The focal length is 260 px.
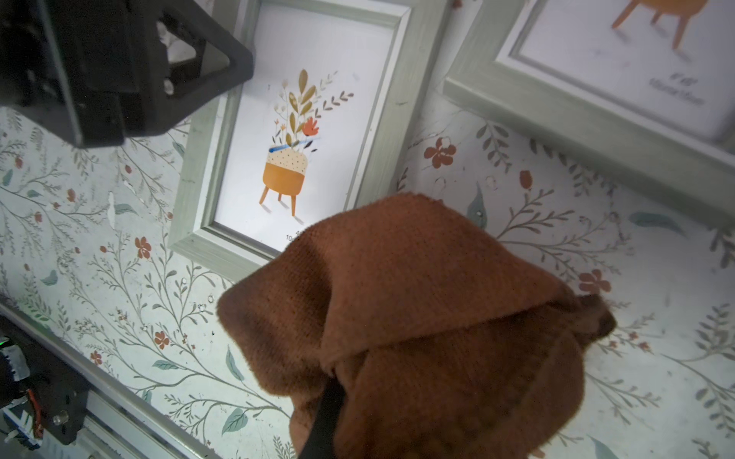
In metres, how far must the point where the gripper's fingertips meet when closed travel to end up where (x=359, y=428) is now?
0.04

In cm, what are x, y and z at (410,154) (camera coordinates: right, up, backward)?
(2.9, 4.1, -15.8)

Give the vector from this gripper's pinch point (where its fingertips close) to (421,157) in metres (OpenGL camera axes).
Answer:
(0.035, 0.089, -0.061)

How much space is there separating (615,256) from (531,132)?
0.246ft

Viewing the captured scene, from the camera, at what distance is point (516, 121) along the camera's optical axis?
0.13m

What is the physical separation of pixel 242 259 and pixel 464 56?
0.18 m

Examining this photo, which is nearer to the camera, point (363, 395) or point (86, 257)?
point (363, 395)

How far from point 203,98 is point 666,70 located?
0.22 meters

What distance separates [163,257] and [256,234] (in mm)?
100

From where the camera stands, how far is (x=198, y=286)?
8.36 inches

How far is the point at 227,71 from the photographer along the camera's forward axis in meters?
0.15

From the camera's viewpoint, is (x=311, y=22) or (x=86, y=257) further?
(x=86, y=257)

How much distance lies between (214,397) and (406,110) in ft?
0.84

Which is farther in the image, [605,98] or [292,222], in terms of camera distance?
[292,222]

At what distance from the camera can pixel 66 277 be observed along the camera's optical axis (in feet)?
0.85

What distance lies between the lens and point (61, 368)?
0.861ft

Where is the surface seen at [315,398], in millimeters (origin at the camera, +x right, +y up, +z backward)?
(-16, -53, -84)

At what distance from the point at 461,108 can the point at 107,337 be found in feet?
1.18

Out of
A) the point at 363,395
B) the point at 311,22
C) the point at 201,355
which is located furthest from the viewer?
the point at 201,355

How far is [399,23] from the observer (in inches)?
5.93

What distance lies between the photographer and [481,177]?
0.487 feet

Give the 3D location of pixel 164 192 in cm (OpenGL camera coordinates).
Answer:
(-16.6, 2.5, -21.4)

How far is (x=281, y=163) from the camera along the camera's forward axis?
0.585 feet

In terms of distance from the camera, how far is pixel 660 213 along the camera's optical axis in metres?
0.13

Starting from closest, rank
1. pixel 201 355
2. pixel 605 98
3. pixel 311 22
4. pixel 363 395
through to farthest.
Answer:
1. pixel 363 395
2. pixel 605 98
3. pixel 311 22
4. pixel 201 355

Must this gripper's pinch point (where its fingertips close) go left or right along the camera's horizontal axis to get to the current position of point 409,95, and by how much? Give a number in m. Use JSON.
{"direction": "right", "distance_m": 0.026}

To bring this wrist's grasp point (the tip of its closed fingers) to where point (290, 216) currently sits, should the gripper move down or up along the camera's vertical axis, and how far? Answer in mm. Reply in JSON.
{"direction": "up", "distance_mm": 56}
